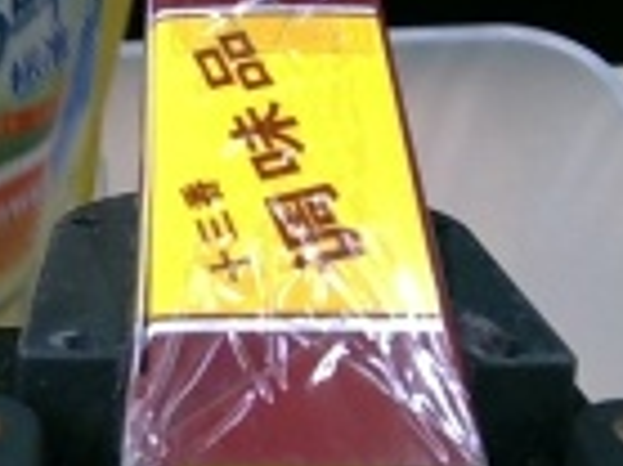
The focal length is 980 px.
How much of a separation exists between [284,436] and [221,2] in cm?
4.5

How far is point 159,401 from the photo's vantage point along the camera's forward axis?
2.62 inches

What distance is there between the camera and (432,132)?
1.020 feet

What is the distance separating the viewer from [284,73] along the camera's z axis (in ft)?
0.289

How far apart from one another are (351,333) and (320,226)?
10mm

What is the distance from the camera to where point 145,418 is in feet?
0.215

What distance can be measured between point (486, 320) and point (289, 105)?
0.080ft

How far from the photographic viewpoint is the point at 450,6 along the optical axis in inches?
40.87

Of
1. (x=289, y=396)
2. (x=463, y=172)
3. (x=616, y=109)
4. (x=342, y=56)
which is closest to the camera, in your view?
(x=289, y=396)

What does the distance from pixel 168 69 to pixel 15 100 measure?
94mm

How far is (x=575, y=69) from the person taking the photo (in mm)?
290

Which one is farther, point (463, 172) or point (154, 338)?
point (463, 172)

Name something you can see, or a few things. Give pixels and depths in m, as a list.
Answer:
- shrink-wrapped seasoning box (293, 203): 0.079 m

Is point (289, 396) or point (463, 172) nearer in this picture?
point (289, 396)

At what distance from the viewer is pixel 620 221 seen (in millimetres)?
281

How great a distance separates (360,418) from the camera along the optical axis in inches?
2.67

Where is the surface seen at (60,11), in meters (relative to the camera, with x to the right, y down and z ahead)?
(-0.045, -0.040, 0.170)

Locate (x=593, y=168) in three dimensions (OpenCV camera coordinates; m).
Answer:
(0.078, -0.019, 0.290)
